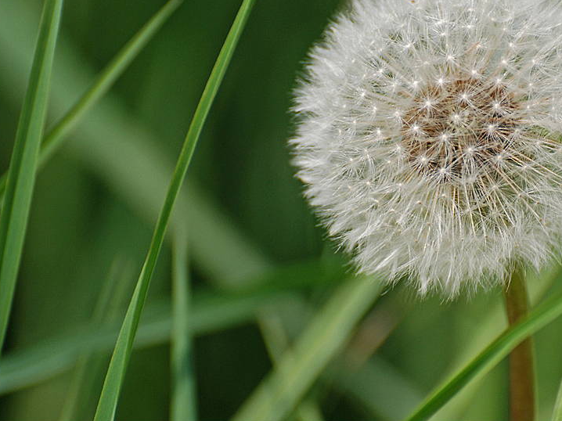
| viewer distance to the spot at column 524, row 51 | 10.1 centimeters |
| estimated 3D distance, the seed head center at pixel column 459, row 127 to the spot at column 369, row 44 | 1.7 centimeters |
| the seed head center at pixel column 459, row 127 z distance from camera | 9.7 centimeters |
